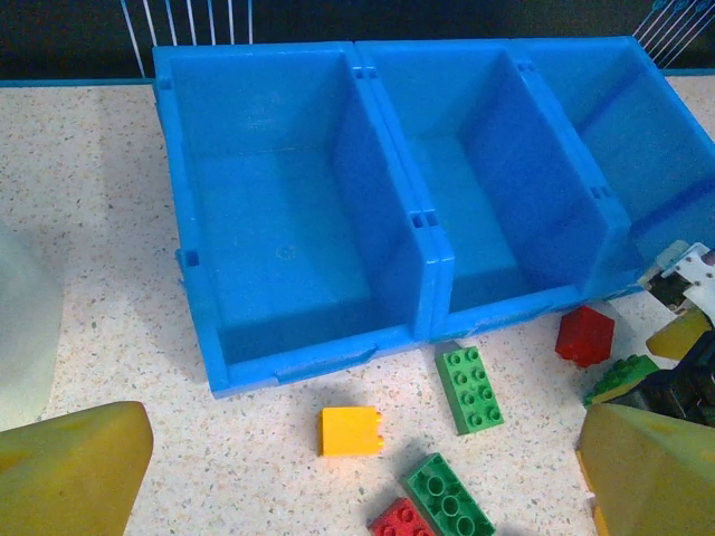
What's the distance between point (257, 259) and the yellow brick at pixel (351, 430)? [meters] Roughly is fine.
=> Approximately 0.16m
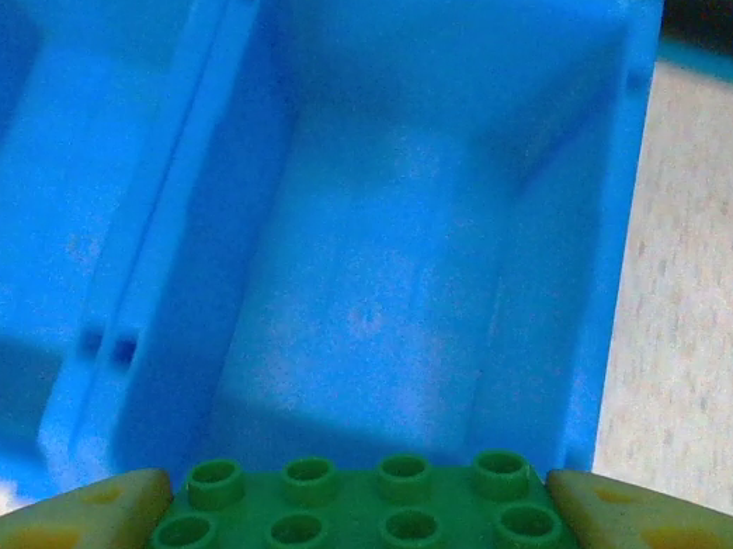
What's the distance between point (56, 336) and the green lego at pixel (357, 545)? [meters] Roughly is fine.
=> Approximately 0.25m
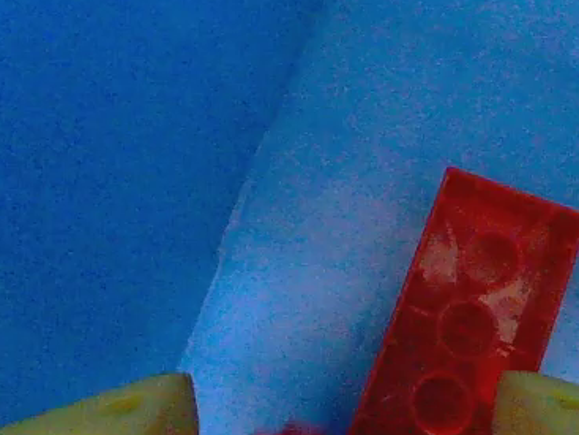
What's the distance between point (493, 136) and the flat red brick at pixel (467, 334)? [meters] Roughly is fine.
=> Approximately 0.06m
